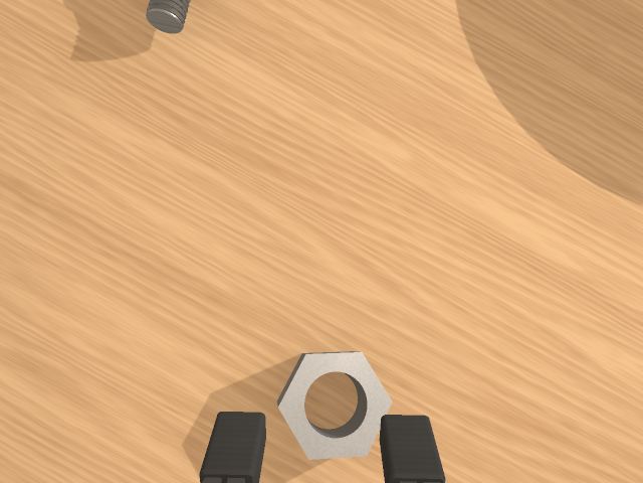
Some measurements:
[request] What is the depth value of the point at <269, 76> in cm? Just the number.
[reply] 19.7
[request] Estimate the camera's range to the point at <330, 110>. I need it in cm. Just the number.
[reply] 19.7
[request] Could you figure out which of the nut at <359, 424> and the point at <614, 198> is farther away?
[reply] point at <614, 198>
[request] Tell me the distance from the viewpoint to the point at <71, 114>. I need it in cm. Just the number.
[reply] 18.5
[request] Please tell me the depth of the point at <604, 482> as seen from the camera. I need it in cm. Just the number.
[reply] 18.0
